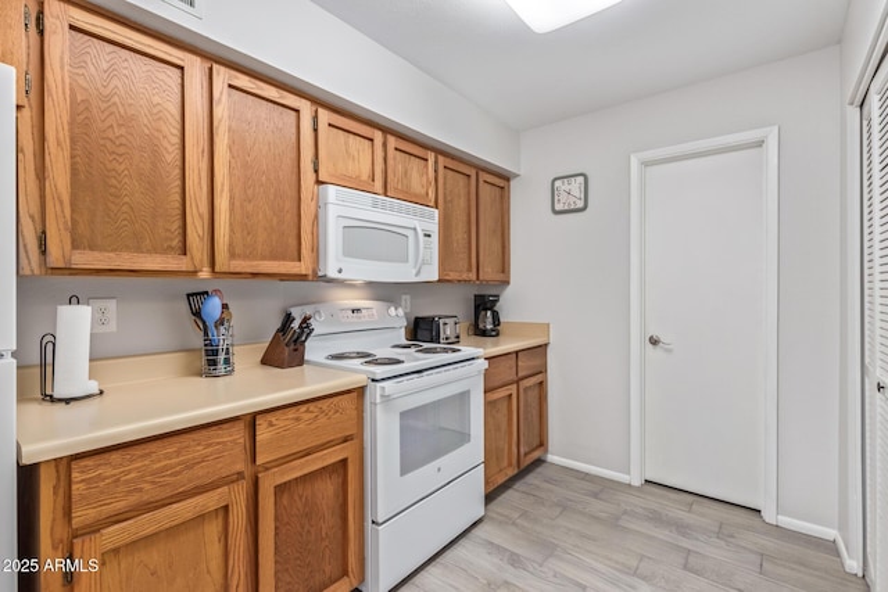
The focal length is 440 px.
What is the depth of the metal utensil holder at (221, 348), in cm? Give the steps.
Opposite edges: (223, 321), (223, 375)
Physical size ≈ 21.4 cm
Size in pixels = 375 − 321 = 54 px
Distance from the camera = focal length × physical size ÷ size in pixels = 440 × 21.4 ÷ 54 = 174.4 cm
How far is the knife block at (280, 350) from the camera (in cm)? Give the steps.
Opposite edges: (261, 355), (304, 355)
Physical size ≈ 18.4 cm
Size in pixels = 304 − 261 = 43 px
Distance from the camera = focal length × physical size ÷ size in pixels = 440 × 18.4 ÷ 43 = 188.3 cm
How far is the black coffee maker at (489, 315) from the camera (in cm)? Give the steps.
Opposite edges: (487, 294), (487, 336)
Physical size ≈ 30.3 cm
Size in pixels = 336 − 294 = 42 px
Distance from the camera = focal length × physical size ÷ size in pixels = 440 × 30.3 ÷ 42 = 317.4 cm
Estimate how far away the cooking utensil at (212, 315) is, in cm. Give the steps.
Opposite edges: (213, 292), (213, 345)
Physical size ≈ 20.6 cm
Size in pixels = 345 − 292 = 53 px
Distance from the camera = focal length × physical size ÷ size in pixels = 440 × 20.6 ÷ 53 = 171.0 cm
